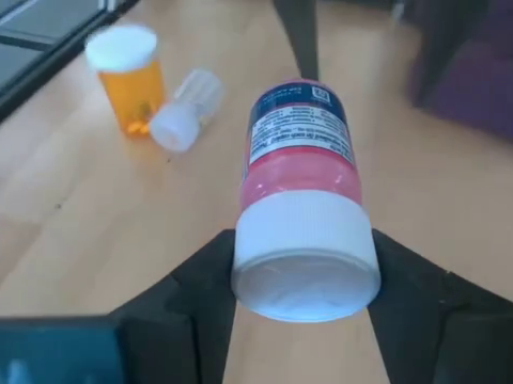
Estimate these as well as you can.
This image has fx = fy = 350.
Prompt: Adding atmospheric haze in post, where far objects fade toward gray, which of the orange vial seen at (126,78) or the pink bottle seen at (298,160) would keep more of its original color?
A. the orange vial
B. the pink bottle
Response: B

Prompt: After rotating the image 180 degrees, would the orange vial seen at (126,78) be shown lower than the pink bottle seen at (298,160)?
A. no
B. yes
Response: B

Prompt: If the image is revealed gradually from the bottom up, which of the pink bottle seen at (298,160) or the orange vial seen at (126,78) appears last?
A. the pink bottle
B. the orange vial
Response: B

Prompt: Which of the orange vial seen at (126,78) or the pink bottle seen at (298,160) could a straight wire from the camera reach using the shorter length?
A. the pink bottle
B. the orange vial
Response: A

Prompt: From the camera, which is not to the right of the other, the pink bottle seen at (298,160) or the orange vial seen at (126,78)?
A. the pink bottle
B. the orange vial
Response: B

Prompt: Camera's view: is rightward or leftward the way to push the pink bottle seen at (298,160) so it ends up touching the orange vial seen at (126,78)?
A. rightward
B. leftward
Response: B

